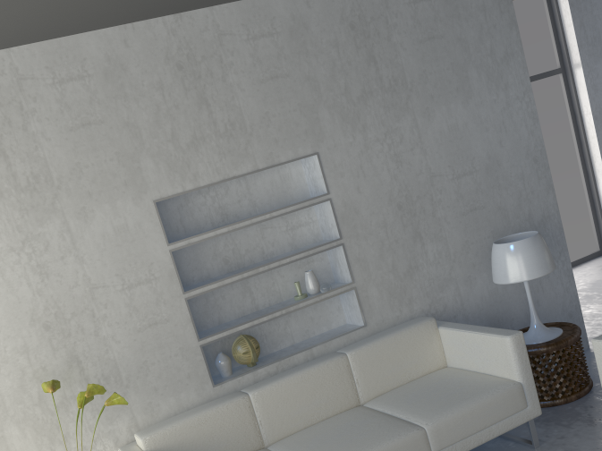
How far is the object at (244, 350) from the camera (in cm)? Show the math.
Opposite edges: (248, 334), (248, 367)
Physical span ≈ 17.2 cm
Span in the image = 367 − 334 = 33 px
Focal length ≈ 790 px
Distance from the camera = focal length × physical span / span in the image = 790 × 17.2 / 33 = 411.8 cm
